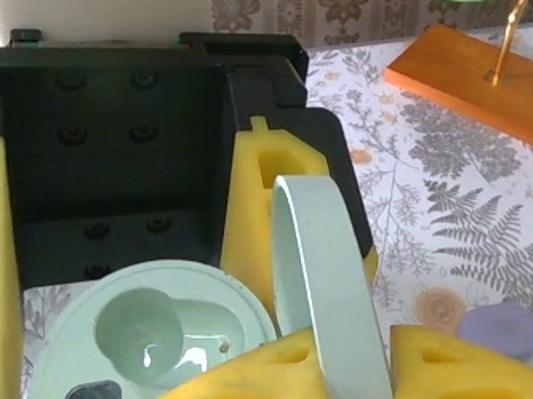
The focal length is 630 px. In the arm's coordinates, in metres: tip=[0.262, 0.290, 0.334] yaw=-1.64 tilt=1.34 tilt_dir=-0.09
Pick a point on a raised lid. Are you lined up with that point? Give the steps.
Raised lid: pixel (328, 281)
Going straight down, the gripper lands at: (364, 358)
Offset right in the picture ≈ -0.006 m
Offset up in the picture ≈ 0.001 m
Picture right, in the arm's axes = (cos(yaw), sin(yaw)) = (cos(-1.64), sin(-1.64)) = (-0.069, -0.998)
Picture up, in the arm's axes = (-sin(yaw), cos(yaw)) = (0.998, -0.069)
Move = offset right × picture right + offset up × picture up = -0.006 × (-0.069, -0.998) + 0.001 × (0.998, -0.069) = (0.001, 0.006) m
New position = tip + move = (0.262, 0.290) + (0.001, 0.006) = (0.263, 0.296) m
Distance to move = √(0.001² + 0.006²) = 0.006 m
Lined up (within 0.02 m)? 0.006 < 0.02, so yes
